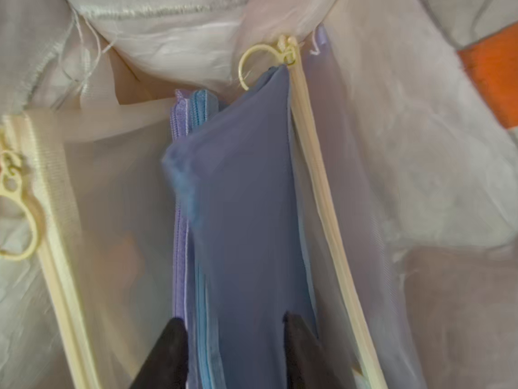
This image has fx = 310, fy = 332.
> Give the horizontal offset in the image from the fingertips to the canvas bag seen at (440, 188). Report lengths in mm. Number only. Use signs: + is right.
+116
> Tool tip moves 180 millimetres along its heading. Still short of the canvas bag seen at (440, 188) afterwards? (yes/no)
No.
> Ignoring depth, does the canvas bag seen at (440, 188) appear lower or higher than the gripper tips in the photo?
Higher.
